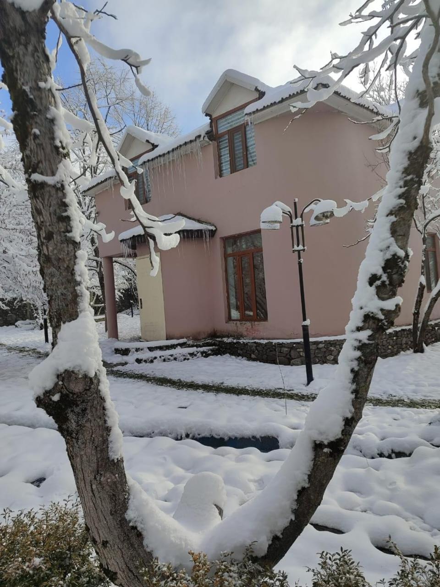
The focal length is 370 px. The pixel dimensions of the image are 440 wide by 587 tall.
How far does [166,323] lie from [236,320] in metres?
1.94

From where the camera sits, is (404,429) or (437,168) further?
(437,168)

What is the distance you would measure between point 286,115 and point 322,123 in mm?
841

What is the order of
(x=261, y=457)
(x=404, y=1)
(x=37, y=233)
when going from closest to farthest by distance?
1. (x=37, y=233)
2. (x=404, y=1)
3. (x=261, y=457)

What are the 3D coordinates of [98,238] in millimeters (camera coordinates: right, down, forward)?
(-4995, -2248, 15070)

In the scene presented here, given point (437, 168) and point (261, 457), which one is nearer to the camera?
point (261, 457)

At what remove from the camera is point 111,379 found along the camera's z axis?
7.77 metres

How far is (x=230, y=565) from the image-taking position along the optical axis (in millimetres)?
1756

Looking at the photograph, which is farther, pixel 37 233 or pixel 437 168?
pixel 437 168

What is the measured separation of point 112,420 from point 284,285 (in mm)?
7121

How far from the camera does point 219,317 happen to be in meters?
10.1

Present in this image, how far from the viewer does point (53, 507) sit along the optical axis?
2779 millimetres

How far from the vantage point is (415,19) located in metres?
2.18

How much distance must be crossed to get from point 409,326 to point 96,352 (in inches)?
352

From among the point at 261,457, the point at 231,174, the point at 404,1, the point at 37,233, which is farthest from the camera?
the point at 231,174

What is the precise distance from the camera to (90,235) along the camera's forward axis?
637 inches

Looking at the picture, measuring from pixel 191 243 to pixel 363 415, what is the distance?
21.3ft

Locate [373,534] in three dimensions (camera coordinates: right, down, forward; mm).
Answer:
(1072, 1687, 2566)

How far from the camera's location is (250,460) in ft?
12.6

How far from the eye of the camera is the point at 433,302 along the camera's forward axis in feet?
26.0

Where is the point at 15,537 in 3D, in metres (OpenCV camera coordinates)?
(-1.18, 1.41, 2.13)

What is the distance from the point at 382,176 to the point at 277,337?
4.88m

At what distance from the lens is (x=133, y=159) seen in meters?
11.8
